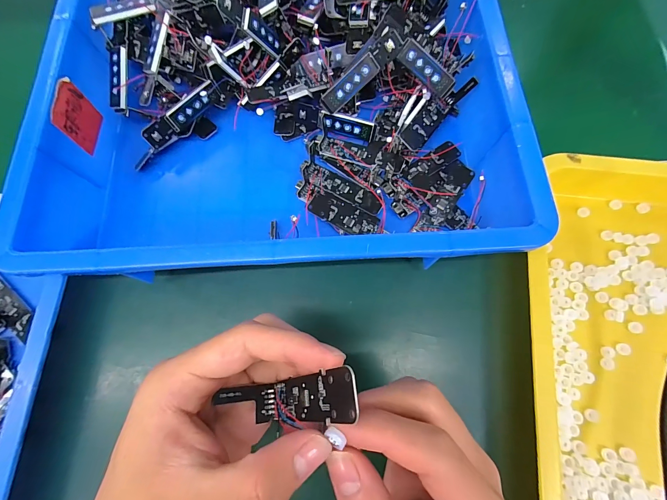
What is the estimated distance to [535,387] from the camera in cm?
21.2

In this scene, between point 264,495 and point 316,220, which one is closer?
point 264,495

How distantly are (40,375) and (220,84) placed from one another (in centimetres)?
29.0

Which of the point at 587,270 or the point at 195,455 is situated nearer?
the point at 195,455

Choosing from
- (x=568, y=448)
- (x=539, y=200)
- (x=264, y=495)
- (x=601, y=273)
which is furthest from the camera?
(x=601, y=273)

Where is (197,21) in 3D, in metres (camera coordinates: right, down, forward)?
(-0.122, -0.204, 0.280)

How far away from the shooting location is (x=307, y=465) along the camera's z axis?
4.68 inches

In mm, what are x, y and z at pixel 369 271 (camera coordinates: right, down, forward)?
(30, 18, 264)

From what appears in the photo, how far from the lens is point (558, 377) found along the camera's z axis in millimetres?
237

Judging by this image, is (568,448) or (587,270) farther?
(587,270)

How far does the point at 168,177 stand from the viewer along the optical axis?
28.9 centimetres

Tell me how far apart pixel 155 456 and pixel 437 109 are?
303mm

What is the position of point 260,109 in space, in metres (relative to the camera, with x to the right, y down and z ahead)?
(-0.068, -0.131, 0.291)

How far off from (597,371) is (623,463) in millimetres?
61

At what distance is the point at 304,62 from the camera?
296mm

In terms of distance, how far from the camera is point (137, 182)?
0.288 meters

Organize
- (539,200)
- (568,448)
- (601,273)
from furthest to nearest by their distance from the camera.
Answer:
(601,273)
(568,448)
(539,200)

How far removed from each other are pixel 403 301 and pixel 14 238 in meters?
0.279

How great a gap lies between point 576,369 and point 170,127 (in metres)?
0.388

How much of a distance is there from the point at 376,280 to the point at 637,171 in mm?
231

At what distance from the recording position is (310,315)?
25.9 cm

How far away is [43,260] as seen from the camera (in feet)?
0.635

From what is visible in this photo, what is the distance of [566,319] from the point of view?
9.70 inches
